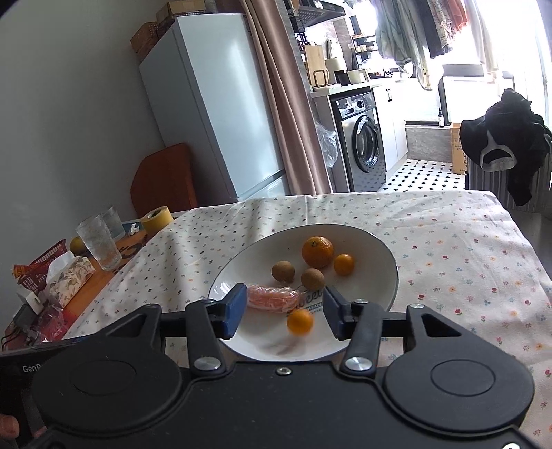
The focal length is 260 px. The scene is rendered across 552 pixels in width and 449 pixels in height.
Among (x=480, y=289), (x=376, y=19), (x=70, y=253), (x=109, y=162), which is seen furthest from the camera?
(x=376, y=19)

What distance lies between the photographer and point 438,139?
211.0cm

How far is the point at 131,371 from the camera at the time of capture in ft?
0.155

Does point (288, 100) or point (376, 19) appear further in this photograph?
point (376, 19)

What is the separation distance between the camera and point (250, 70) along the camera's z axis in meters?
1.027

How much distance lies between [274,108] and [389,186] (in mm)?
1293

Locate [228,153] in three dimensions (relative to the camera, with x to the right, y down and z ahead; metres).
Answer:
(-0.230, -0.312, 1.029)

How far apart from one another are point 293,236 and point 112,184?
1.228 m

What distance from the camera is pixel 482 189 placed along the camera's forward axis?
0.900 metres

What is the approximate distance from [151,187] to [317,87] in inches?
46.48

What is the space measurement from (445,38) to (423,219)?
175.9 centimetres

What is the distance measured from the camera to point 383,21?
1.354 meters

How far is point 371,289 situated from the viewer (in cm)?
24.6

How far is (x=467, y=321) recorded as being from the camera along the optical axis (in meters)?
0.186

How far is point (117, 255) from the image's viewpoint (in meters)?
0.506

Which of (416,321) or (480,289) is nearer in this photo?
(416,321)

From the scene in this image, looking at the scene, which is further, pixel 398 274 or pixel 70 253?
pixel 70 253

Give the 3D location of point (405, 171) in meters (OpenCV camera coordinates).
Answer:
(1.153, -0.529, 2.185)

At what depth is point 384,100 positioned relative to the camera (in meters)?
1.928

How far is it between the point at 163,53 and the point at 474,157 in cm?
143.8

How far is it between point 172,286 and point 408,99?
9.090 ft

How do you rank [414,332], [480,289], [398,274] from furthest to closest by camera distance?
[398,274] → [480,289] → [414,332]

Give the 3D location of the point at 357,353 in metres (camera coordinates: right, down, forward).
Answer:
(0.020, 0.034, 0.061)
